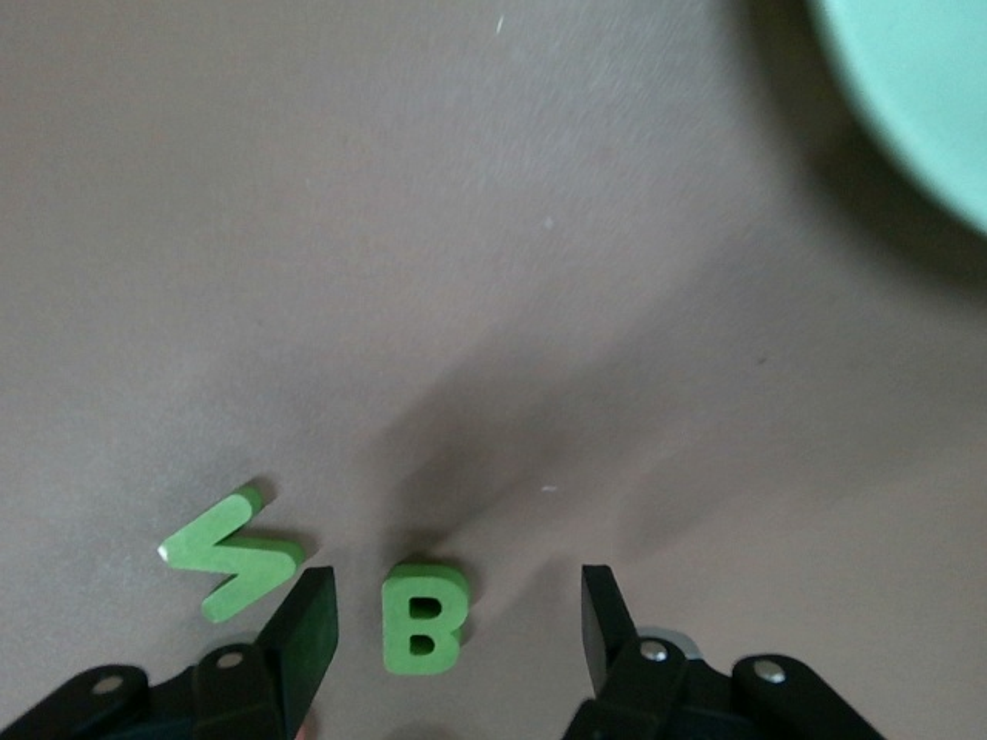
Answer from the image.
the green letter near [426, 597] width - 2.4 cm
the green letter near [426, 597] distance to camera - 17.2 cm
